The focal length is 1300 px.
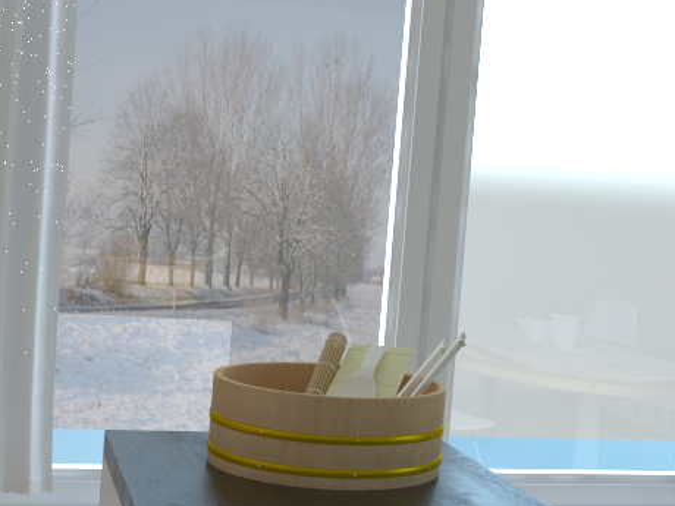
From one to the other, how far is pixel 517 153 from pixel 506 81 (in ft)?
0.67

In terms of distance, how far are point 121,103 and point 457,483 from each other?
1.68 m

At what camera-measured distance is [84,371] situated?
338 centimetres

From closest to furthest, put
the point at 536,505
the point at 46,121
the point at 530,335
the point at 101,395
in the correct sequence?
the point at 536,505 → the point at 46,121 → the point at 101,395 → the point at 530,335

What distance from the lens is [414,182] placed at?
3522mm

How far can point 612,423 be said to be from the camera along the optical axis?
12.3ft

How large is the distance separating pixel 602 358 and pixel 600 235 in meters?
0.36

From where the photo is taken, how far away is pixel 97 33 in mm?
3328

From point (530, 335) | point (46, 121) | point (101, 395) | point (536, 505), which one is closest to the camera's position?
point (536, 505)

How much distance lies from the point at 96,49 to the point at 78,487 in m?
1.11

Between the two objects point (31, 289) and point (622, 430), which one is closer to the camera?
point (31, 289)

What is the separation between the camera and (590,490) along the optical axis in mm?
3710

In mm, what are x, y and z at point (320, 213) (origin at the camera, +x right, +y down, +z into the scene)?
(-44, -107, 3498)

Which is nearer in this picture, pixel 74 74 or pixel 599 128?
pixel 74 74

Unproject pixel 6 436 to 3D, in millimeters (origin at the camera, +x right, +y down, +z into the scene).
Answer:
(-782, 435, 3175)

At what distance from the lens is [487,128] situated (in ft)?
11.8

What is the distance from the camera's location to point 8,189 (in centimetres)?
311

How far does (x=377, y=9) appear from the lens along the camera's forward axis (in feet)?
11.5

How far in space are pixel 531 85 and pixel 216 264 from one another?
1014 mm

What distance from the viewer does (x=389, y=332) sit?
3.55 m

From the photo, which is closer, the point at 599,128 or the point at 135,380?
the point at 135,380

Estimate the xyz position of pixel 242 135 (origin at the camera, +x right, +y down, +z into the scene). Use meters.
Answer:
(-0.25, -0.31, 3.43)

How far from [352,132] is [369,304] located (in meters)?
0.47
